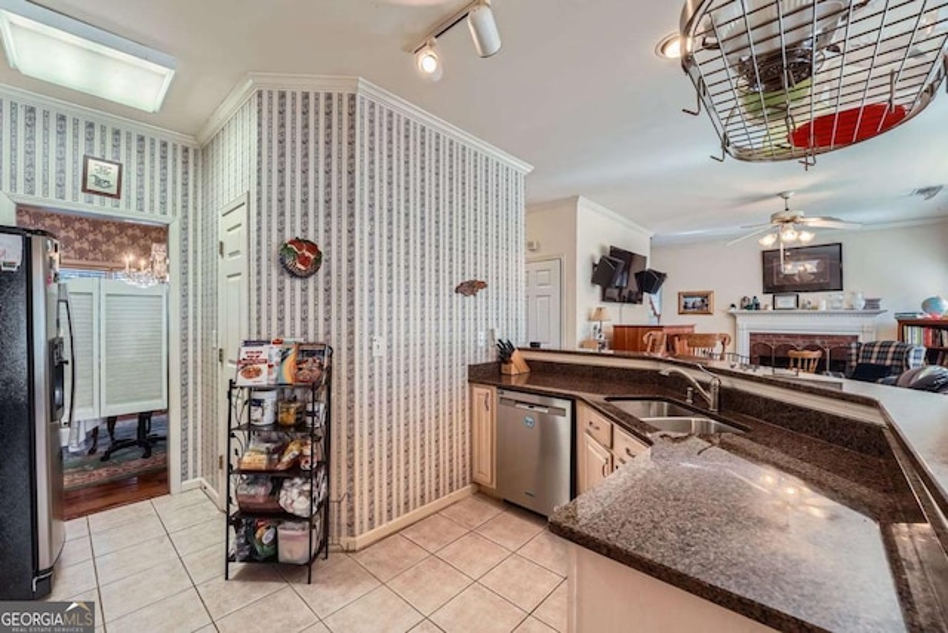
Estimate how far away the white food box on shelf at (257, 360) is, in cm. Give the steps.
Edge pixels: (257, 341), (257, 386)
Real size ≈ 22.7 cm
Size in pixels = 386 − 341 = 45 px
Focal length ≈ 380 px
Depth = focal length × real size / size in pixels = 380 × 22.7 / 45 = 191.7 cm
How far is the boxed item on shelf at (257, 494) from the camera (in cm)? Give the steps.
Edge pixels: (234, 490), (279, 490)
Real size ≈ 22.9 cm
Size in pixels = 279 − 234 = 45 px
Depth = focal length × real size / size in pixels = 380 × 22.9 / 45 = 193.4 cm
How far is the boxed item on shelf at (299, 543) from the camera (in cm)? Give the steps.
Edge pixels: (297, 521), (297, 564)
Real size ≈ 21.8 cm
Size in pixels = 564 − 521 = 43 px
Depth = focal length × real size / size in pixels = 380 × 21.8 / 43 = 192.7 cm
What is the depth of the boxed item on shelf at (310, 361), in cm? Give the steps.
Edge pixels: (310, 343), (310, 383)
Real size ≈ 21.7 cm
Size in pixels = 383 − 343 = 40 px
Depth = focal length × real size / size in pixels = 380 × 21.7 / 40 = 206.2 cm
